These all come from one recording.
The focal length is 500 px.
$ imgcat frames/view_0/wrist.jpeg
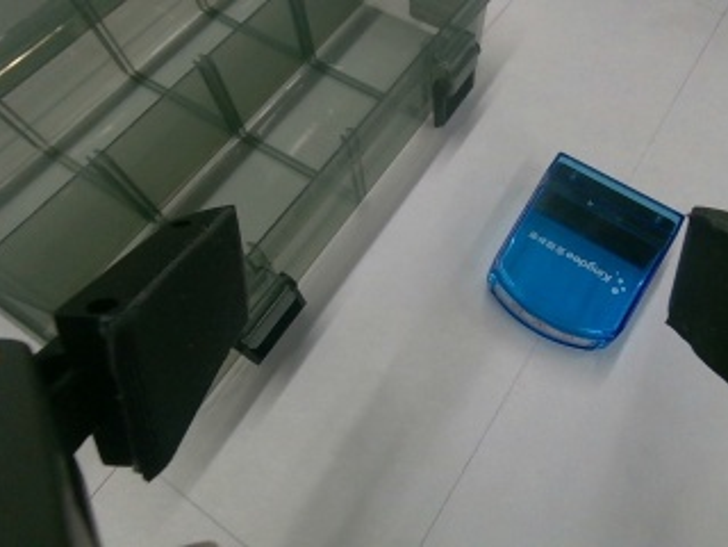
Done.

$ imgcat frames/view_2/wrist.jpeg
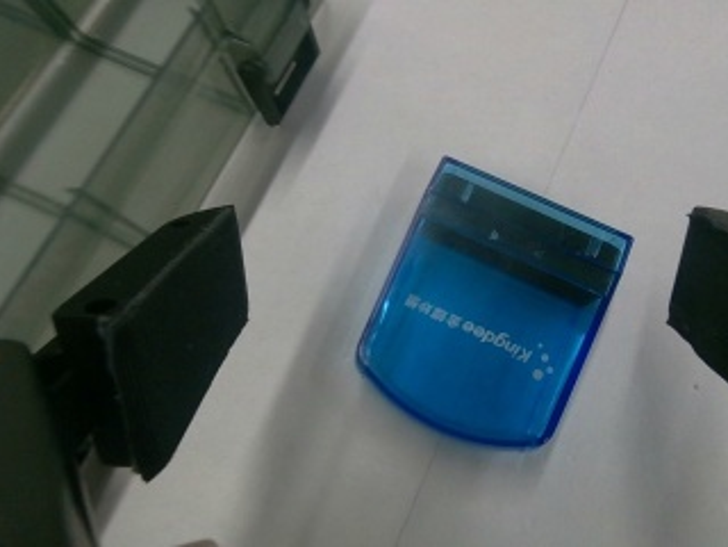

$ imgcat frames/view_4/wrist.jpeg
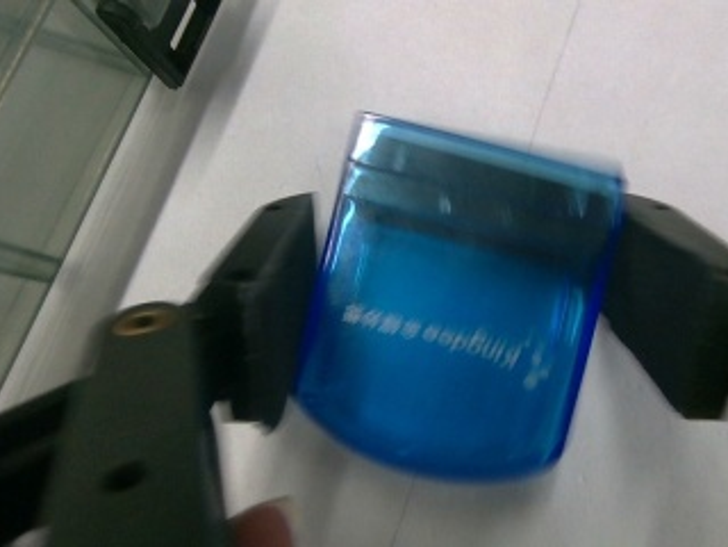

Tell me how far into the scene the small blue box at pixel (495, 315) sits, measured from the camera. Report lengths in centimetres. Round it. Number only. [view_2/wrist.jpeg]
11
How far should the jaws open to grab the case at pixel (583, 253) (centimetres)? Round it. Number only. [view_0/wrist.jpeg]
5
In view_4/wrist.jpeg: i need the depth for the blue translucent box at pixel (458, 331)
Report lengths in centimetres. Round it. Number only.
8
